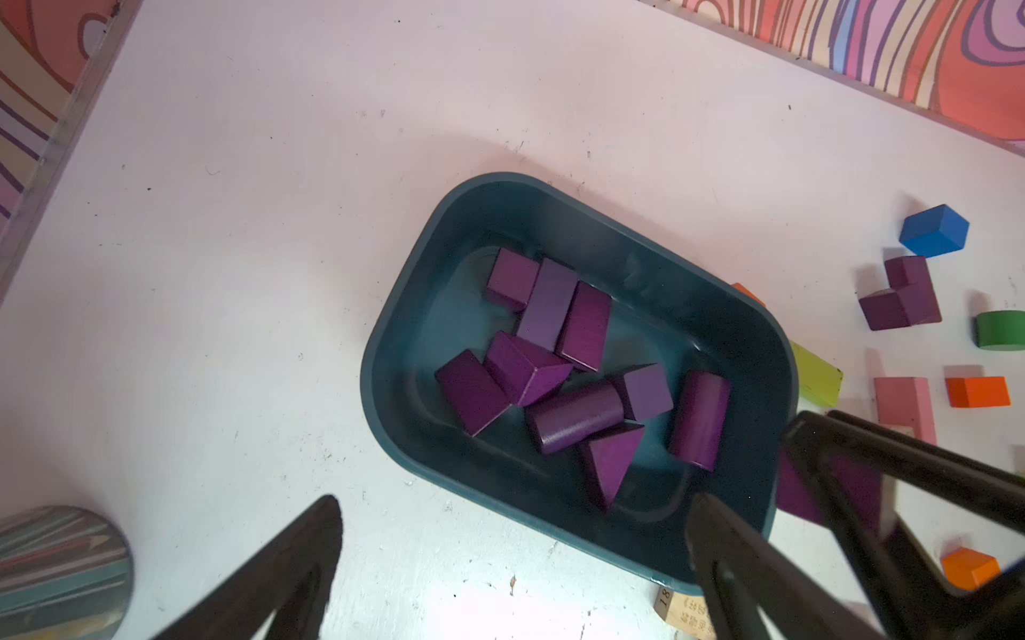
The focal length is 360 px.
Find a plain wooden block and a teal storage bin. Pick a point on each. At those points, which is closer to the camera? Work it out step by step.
Plain wooden block: at (681, 609), depth ≈ 23.6 cm
Teal storage bin: at (685, 323), depth ≈ 27.2 cm
Depths: 23.6 < 27.2
Answer: plain wooden block
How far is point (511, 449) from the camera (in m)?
0.24
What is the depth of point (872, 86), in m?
0.41
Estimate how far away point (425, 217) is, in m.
0.26
